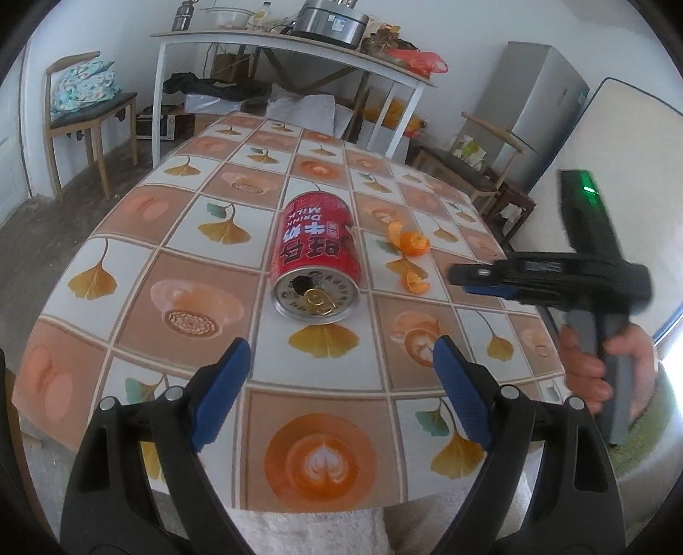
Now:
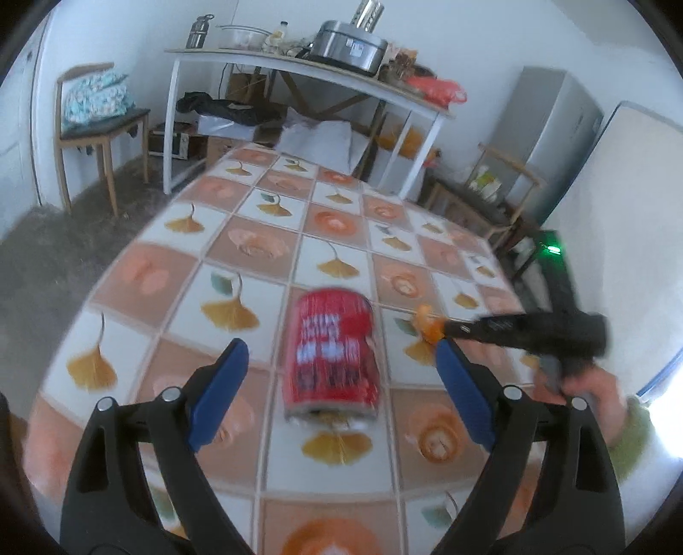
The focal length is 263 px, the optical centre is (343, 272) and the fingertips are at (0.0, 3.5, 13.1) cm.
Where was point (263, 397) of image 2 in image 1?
[252, 295]
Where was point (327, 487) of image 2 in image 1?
[315, 380]
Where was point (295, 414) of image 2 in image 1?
[282, 308]
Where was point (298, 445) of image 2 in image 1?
[285, 337]
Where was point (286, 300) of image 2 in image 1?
[275, 222]
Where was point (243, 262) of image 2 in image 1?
[236, 195]
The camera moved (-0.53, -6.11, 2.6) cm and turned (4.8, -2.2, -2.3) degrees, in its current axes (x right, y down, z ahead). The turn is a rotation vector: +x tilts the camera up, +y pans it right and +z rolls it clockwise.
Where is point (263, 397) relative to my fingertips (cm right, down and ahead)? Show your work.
Match in image 1: (252, 295)
Lens distortion: too large to triangulate
Estimated depth ~ 17.2 cm
Right of the camera ~ -5.9 cm
Down from the camera ~ 9.3 cm
Offset = (right, down, depth) - fingertips = (-5.9, 9.3, 17.2) - (0.0, 3.5, 13.1) = (-5.9, 5.8, 4.1) cm
Would closing now pinch that exact spot? no
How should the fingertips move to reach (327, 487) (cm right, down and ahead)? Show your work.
Match in image 1: (315, 380)
Lens distortion: too large to triangulate
Estimated depth ~ 13.3 cm
Right of the camera ~ -1.1 cm
Down from the camera ~ 14.6 cm
Offset = (right, down, depth) - fingertips = (-1.1, 14.6, 13.3) - (0.0, 3.5, 13.1) = (-1.1, 11.1, 0.2) cm
Would closing now pinch that exact spot? no
